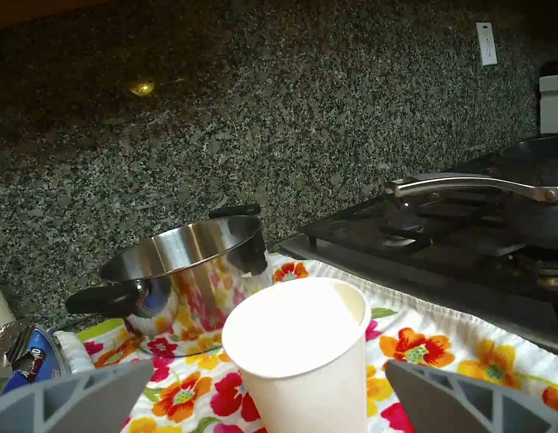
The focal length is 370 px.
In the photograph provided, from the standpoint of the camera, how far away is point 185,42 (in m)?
0.590

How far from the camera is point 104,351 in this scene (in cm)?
41.5

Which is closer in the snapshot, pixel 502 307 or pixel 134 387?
pixel 134 387

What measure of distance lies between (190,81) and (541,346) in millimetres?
587

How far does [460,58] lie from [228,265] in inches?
34.19

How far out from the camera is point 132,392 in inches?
3.72

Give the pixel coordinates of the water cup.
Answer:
(299, 382)

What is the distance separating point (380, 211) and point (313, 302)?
446mm

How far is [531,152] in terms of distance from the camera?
43.5cm

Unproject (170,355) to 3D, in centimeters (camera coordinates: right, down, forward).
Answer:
(-11.2, 14.3, 35.7)

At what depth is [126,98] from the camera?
557mm

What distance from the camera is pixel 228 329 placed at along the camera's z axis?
191mm

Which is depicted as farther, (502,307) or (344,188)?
(344,188)

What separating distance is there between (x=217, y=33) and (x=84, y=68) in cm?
22.3

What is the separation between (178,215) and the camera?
0.612 metres

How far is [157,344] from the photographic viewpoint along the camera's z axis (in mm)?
354

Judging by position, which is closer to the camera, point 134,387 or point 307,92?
point 134,387

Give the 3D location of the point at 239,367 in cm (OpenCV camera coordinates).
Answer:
(-1.8, 7.1, 16.4)
